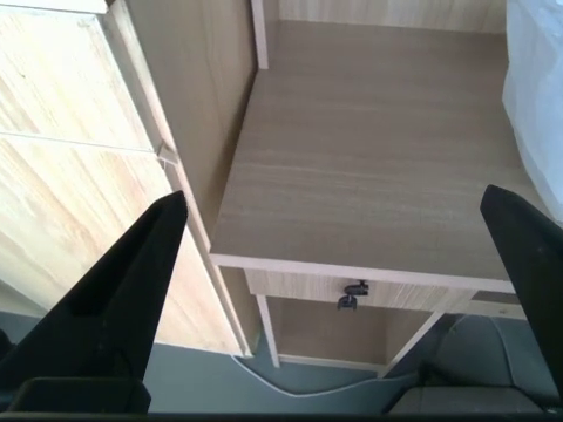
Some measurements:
### Which is farther out, the point at (242, 211) or the point at (6, 231)?
The point at (6, 231)

### Which is farther out, the point at (520, 58) or the point at (476, 301)?
The point at (476, 301)

### Which is farther out, the point at (97, 242) or the point at (108, 288)?
The point at (97, 242)

### Roughly how far is the point at (97, 242) from the point at (6, 231) in the actual scene?
5.6 inches

